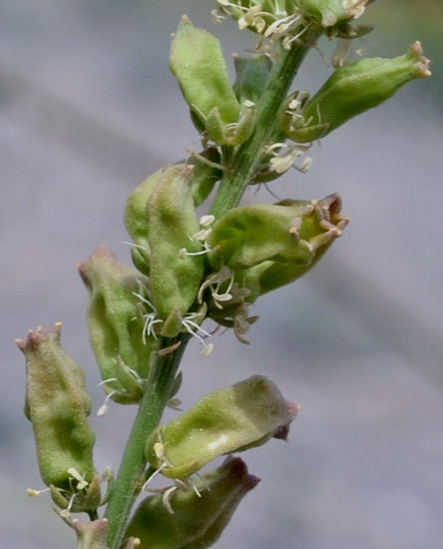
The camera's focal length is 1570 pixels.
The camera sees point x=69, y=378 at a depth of 103 mm.
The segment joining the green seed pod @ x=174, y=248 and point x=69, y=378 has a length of 11 mm.
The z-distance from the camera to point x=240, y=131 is 102 mm.
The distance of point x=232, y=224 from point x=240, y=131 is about 6 mm.
